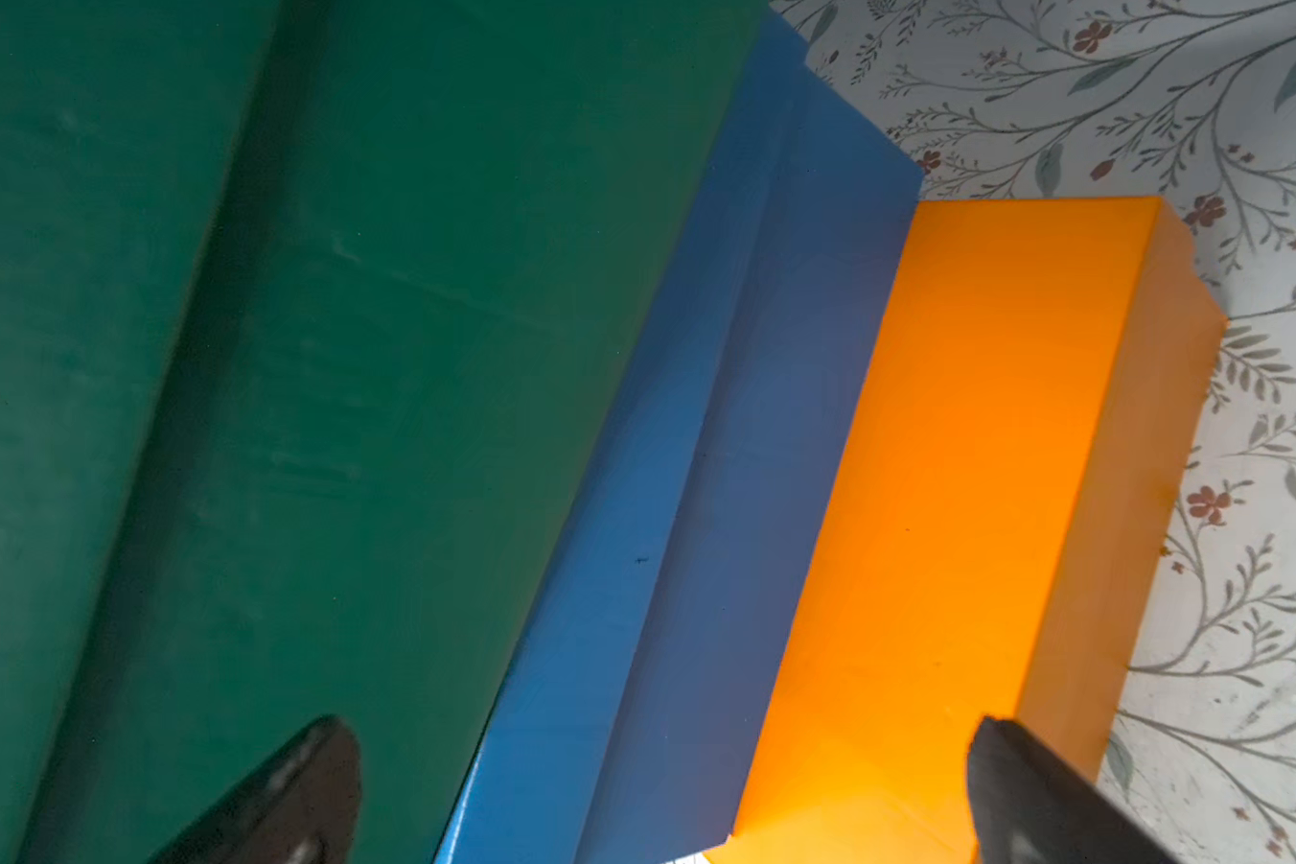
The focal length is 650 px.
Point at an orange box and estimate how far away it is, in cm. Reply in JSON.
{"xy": [1053, 320], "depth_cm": 19.6}
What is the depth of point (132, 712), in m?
0.114
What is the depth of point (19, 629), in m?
0.097
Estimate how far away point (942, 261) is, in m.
0.227
